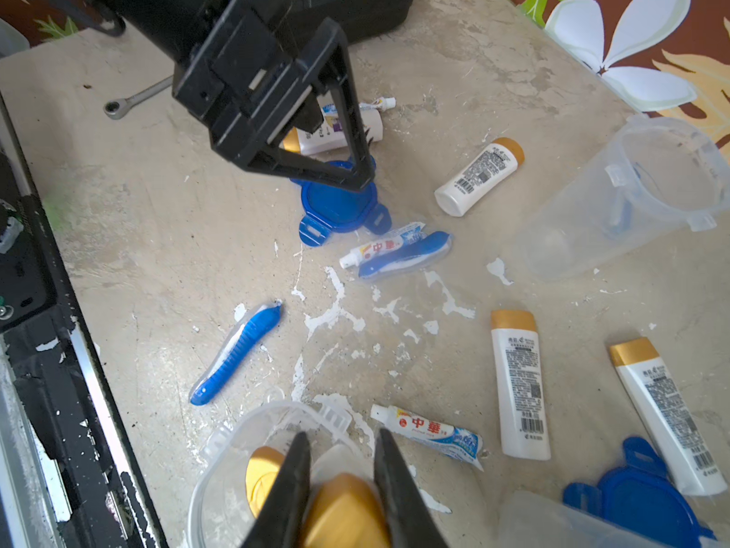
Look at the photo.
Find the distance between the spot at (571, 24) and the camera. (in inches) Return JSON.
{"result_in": 19.8}
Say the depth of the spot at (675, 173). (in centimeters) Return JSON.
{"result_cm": 25.9}
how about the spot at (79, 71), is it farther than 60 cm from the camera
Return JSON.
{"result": false}
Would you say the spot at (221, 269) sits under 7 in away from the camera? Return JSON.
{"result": false}
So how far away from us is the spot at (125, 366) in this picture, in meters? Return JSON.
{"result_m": 0.265}
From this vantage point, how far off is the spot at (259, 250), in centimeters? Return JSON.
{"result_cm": 31.9}
